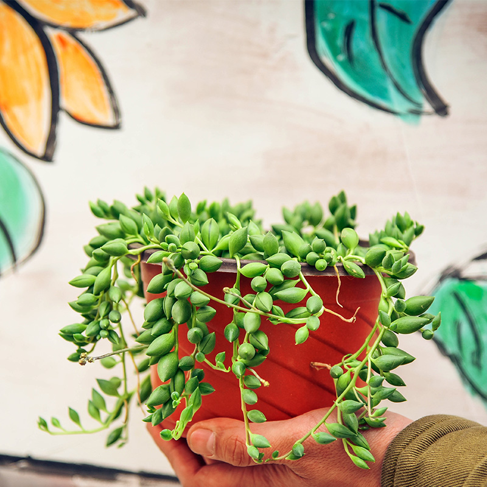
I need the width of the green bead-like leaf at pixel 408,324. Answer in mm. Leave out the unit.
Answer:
9
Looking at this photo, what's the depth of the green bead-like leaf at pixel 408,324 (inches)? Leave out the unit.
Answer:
12
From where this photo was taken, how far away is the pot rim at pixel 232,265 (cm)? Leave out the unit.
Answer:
31
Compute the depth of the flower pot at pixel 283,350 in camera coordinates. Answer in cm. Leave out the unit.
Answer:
33
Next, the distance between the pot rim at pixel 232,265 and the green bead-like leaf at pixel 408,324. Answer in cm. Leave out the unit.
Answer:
9
